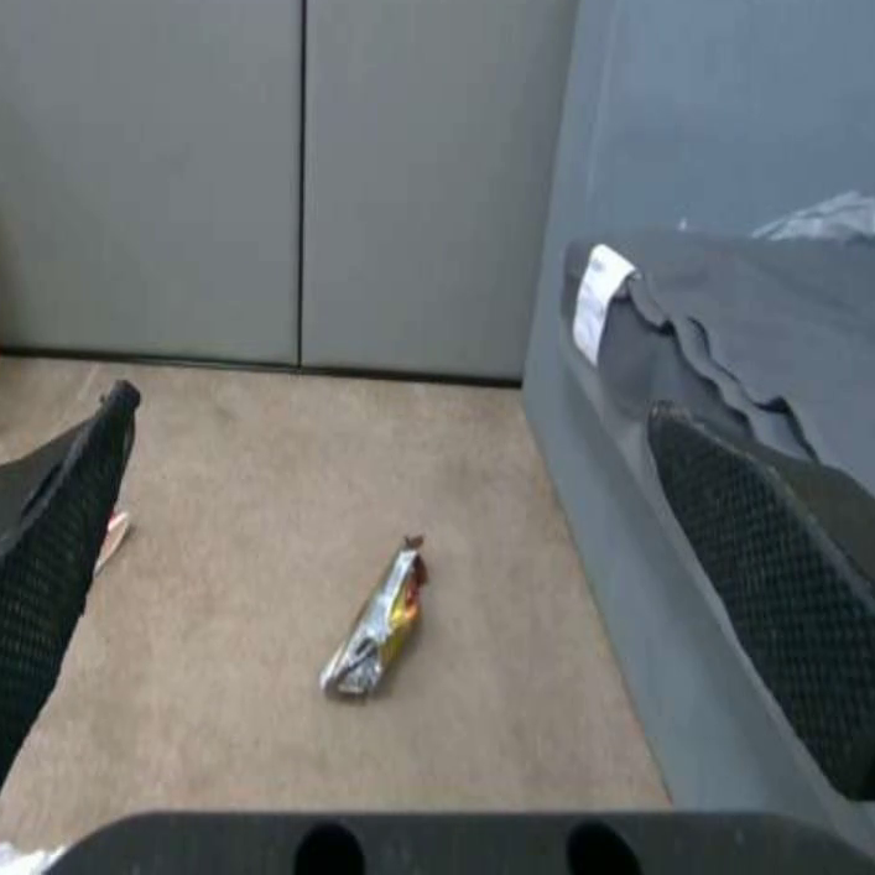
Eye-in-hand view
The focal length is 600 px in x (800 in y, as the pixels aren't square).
- Not the length, the width: how wide is the gold-silver snack wrapper seen at column 383, row 625? Roughly is fine.
- ~6 centimeters.
- how big is the gold-silver snack wrapper seen at column 383, row 625 lengthwise
Roughly is fine.
- ~18 centimeters.
- How far from the camera would you say the gold-silver snack wrapper seen at column 383, row 625 is? Roughly is fine.
- ~63 centimeters.
